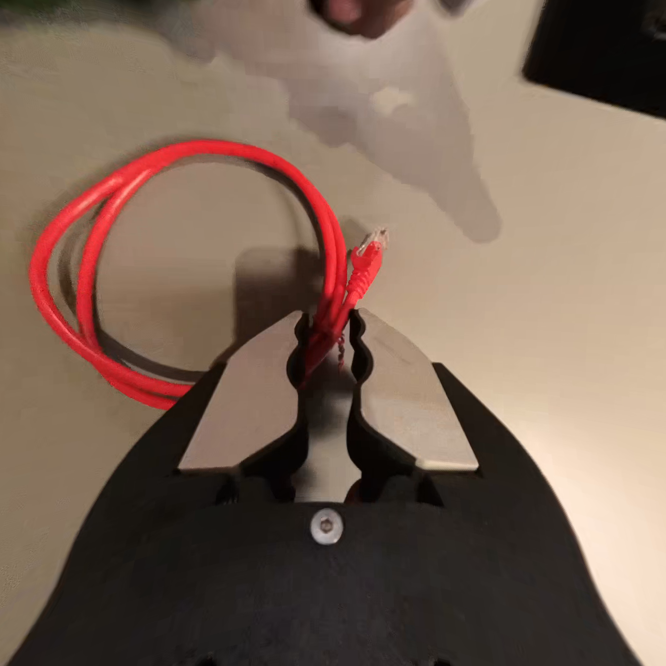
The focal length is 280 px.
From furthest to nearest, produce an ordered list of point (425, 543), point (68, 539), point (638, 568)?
point (638, 568)
point (68, 539)
point (425, 543)

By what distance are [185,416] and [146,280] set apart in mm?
108

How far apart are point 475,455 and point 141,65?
247 mm

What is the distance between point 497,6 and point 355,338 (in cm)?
23.0

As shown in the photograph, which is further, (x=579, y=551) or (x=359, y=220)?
(x=359, y=220)

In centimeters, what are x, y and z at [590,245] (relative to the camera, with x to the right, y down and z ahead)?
(15.5, -5.3, 16.9)

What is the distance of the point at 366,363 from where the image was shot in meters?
0.097

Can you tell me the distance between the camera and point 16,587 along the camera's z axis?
0.134 metres

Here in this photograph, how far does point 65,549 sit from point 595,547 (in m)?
0.281

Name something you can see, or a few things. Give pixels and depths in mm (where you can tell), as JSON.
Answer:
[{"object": "counter", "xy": [540, 288], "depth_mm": 165}, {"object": "red ethernet cord", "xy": [180, 274]}]

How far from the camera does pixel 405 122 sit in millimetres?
166

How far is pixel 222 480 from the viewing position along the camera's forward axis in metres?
0.061

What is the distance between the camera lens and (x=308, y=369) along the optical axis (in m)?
0.137

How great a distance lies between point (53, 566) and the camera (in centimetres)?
13.7

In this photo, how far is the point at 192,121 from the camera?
15.8cm

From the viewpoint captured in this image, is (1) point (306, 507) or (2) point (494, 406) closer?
(1) point (306, 507)

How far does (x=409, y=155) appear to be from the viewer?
165 mm

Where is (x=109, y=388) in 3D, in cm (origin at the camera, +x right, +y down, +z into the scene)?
(-11.6, 2.9, 14.5)
